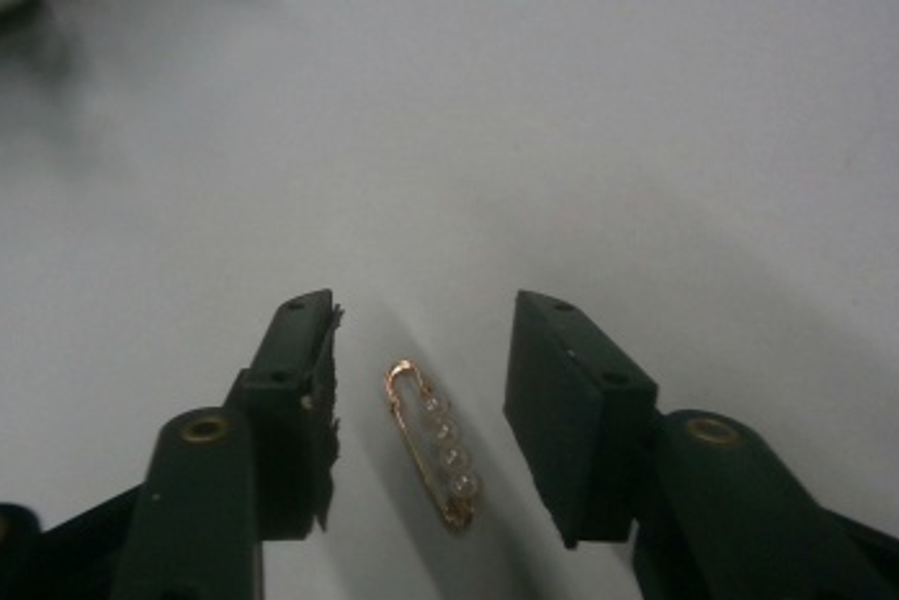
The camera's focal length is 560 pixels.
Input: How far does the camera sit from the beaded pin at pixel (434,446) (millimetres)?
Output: Close to 122 millimetres.
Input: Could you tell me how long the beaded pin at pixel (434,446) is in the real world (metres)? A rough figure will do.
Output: It comes to about 0.04 metres.
